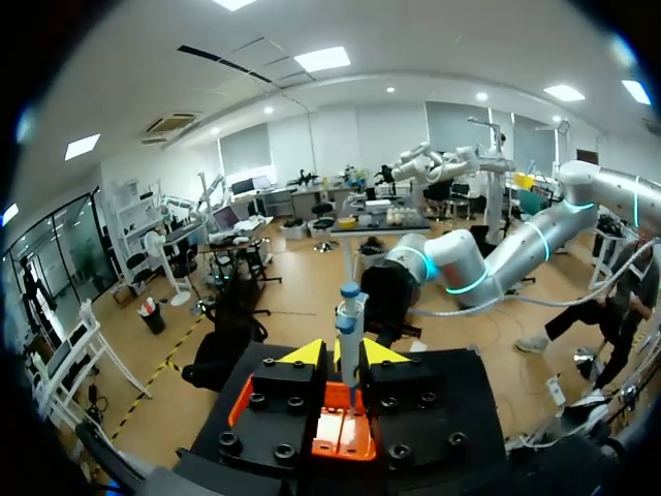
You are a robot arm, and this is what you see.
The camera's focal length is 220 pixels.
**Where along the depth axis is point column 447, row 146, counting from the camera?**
4015 millimeters from the camera.

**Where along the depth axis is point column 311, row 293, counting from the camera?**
2208 millimeters from the camera.

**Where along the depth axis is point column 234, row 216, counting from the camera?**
1991 millimeters from the camera.

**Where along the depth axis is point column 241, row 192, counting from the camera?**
5124 millimeters from the camera.

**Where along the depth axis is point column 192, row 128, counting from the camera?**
2991 millimeters from the camera.

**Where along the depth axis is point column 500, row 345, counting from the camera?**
1221 millimeters from the camera.

